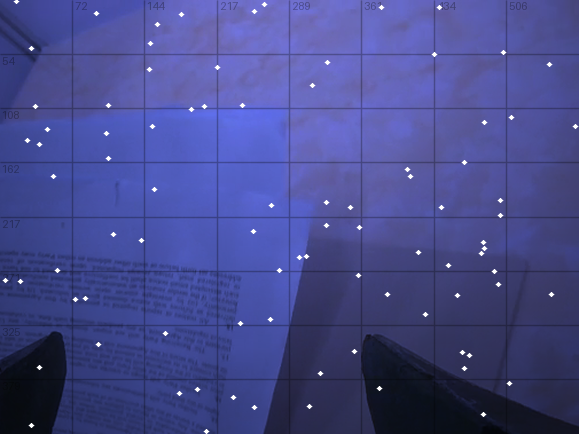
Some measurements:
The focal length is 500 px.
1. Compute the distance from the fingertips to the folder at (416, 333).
Roughly 166 millimetres.
